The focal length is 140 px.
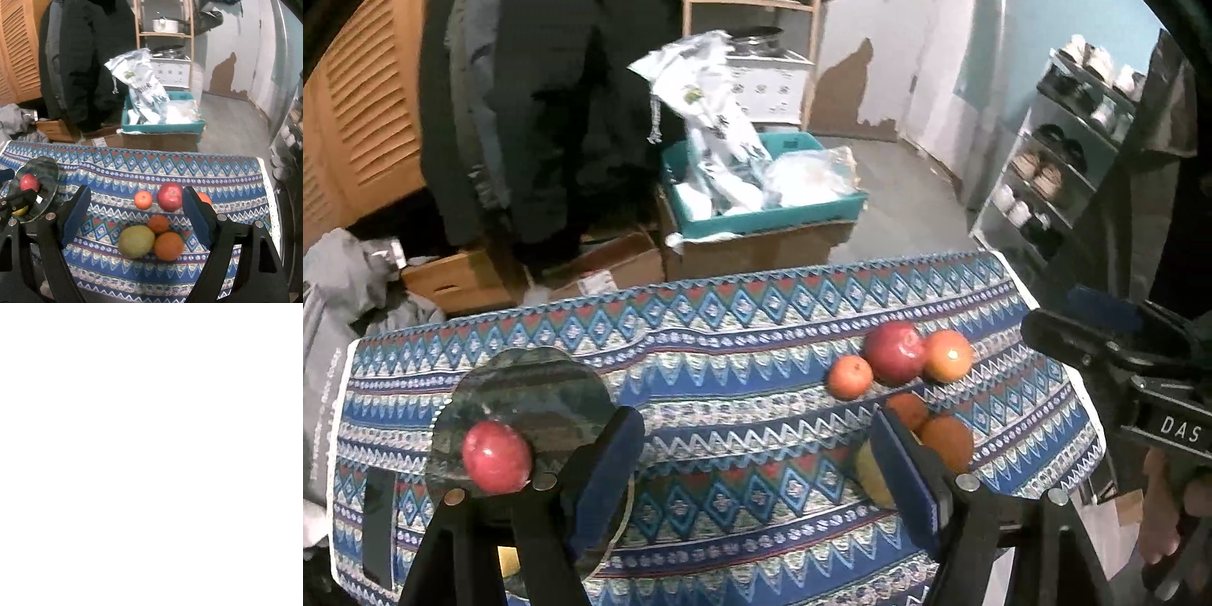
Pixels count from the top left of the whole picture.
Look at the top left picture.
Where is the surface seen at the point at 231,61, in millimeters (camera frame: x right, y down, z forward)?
(923, -988, 1199)

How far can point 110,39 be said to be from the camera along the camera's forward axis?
482 mm

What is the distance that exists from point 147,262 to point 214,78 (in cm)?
175.1

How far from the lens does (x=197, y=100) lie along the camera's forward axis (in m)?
1.162

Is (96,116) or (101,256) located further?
(96,116)

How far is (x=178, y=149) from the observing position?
681 mm

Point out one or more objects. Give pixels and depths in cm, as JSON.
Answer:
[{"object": "red apple", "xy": [169, 197], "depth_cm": 30.5}, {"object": "yellow-green fruit", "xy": [136, 241], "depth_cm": 23.1}, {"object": "blue patterned cloth", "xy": [118, 168], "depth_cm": 40.6}]

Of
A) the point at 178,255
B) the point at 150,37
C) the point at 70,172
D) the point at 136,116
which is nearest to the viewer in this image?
the point at 178,255

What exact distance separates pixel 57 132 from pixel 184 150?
0.886 meters

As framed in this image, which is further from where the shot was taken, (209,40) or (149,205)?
(209,40)

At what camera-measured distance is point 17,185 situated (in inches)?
13.47

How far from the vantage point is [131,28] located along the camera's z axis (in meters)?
0.566

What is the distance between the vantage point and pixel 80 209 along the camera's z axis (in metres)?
0.086

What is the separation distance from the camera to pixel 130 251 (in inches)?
8.70

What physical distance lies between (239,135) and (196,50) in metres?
0.765

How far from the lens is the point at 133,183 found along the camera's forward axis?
382 millimetres

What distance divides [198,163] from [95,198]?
0.301 metres

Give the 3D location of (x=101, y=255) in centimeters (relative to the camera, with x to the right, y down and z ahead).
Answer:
(-10.5, 23.4, 24.5)
